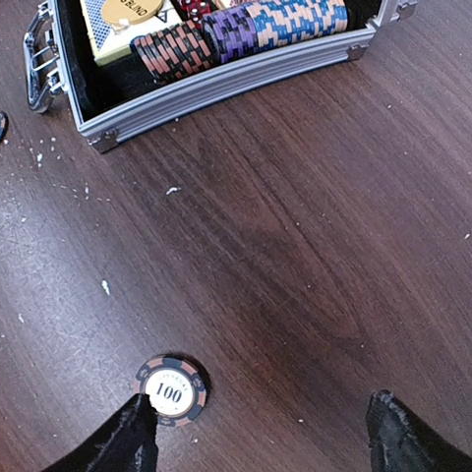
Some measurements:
Gripper-view vertical move to the case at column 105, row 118: Up.
lateral correction for the case: Left.
the case along-axis offset from the fingertips: 11.3 cm.
